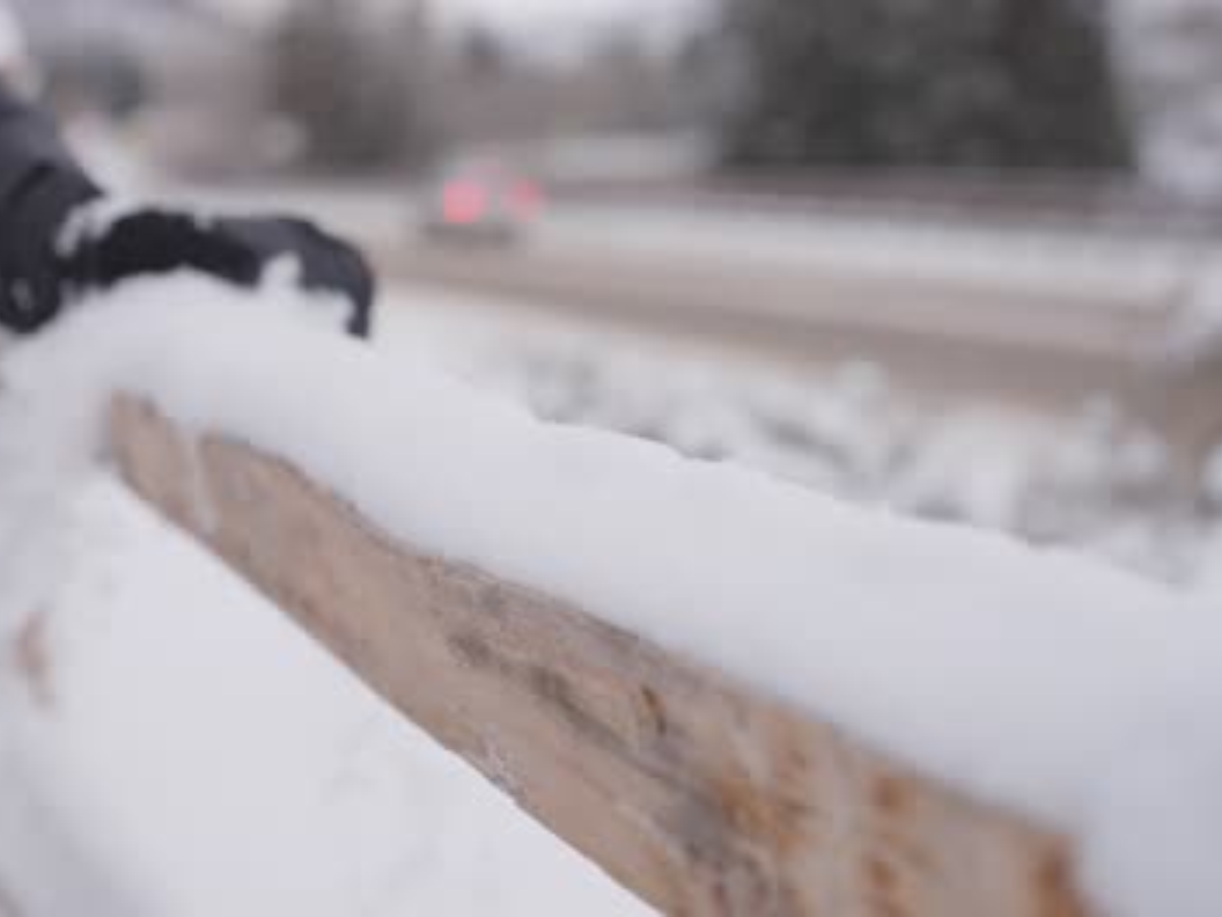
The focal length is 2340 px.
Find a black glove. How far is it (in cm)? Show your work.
Location: (213, 255)
Endpoints: (60, 241), (369, 265)
Size in pixels = sqrt((369 - 60)^2 + (265 - 241)^2) = 310 px
True size: about 18.0 cm
Distance = focal length * true size / size in pixels = 2340 * 18.0 / 310 = 135.9 cm
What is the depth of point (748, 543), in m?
0.94
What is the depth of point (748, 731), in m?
0.91
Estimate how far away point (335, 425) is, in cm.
113.1
